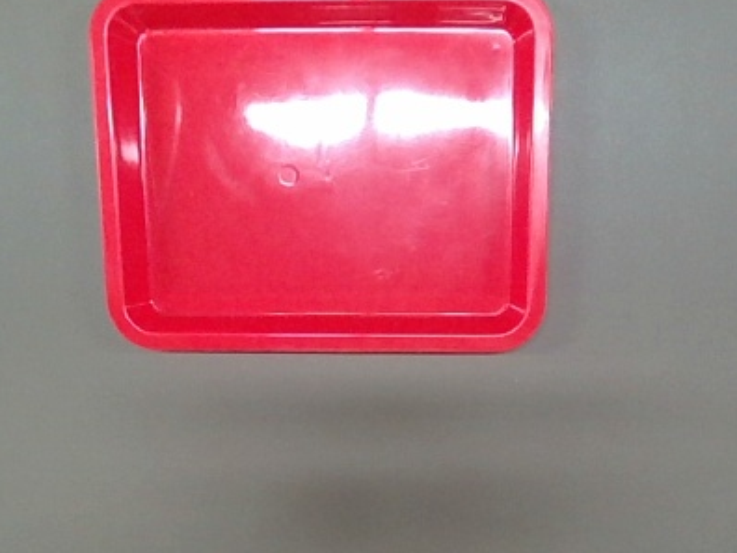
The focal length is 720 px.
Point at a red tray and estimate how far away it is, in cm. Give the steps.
Location: (322, 151)
Edge pixels: (99, 166), (546, 166)
Span in the image = 546 - 99 = 447 px
Real span ≈ 32.9 cm
Distance from the camera = focal length × real span / span in the image = 720 × 32.9 / 447 = 53.0 cm
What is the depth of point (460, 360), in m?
0.58
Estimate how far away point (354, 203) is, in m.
0.56
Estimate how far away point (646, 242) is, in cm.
56.2
